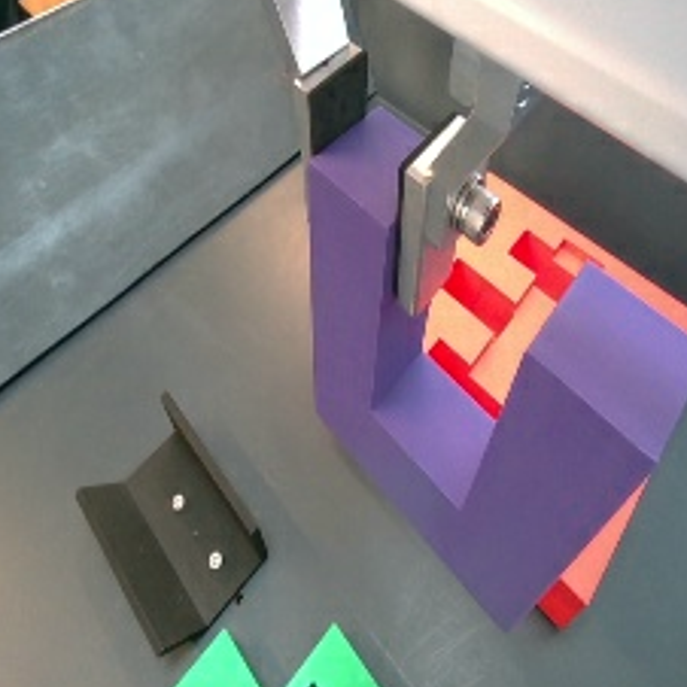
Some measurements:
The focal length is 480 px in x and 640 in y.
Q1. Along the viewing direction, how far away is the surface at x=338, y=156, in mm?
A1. 129 millimeters, roughly.

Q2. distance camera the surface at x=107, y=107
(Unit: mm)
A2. It's roughly 488 millimeters from the lens.

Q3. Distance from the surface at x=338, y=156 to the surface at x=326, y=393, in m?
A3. The distance is about 0.077 meters.

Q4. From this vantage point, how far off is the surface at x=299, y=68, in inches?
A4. Around 4.7 inches.

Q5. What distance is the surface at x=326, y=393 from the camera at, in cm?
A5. Depth: 18.5 centimeters.

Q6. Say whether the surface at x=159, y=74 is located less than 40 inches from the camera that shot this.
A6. yes

